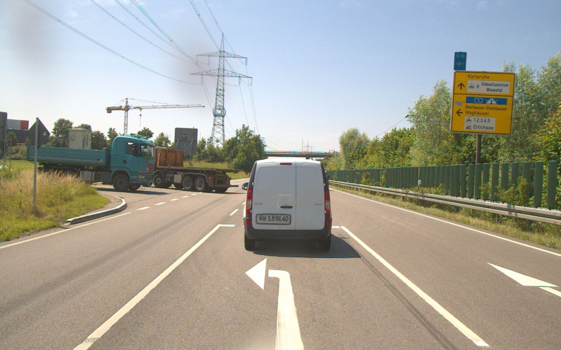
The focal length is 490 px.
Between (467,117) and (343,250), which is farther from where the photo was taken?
(467,117)

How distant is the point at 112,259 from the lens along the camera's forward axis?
28.1 feet

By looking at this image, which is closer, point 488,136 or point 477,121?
point 477,121

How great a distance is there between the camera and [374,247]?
1023cm

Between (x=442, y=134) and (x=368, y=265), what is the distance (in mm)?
24803

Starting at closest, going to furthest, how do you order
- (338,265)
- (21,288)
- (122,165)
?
(21,288)
(338,265)
(122,165)

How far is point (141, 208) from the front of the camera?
20.2 m

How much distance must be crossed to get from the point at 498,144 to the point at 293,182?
1917 centimetres

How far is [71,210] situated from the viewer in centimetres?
1530

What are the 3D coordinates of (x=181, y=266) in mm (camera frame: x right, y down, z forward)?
(-1608, 1421, 8019)

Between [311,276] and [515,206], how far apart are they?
29.7ft

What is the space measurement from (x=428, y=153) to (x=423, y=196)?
842cm

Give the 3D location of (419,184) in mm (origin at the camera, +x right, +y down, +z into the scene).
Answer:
(6609, 425, 23275)

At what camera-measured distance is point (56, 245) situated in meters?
10.2

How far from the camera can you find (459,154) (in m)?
25.5

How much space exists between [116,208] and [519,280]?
14.8 metres

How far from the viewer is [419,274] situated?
758cm

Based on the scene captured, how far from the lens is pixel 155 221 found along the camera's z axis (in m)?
15.3

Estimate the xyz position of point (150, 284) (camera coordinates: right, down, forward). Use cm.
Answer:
(-176, 141, 671)

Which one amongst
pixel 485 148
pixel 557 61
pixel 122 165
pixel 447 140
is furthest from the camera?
pixel 122 165

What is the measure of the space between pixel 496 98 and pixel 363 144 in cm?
4341

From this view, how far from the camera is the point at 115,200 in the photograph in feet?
77.1

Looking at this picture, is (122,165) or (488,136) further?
(122,165)
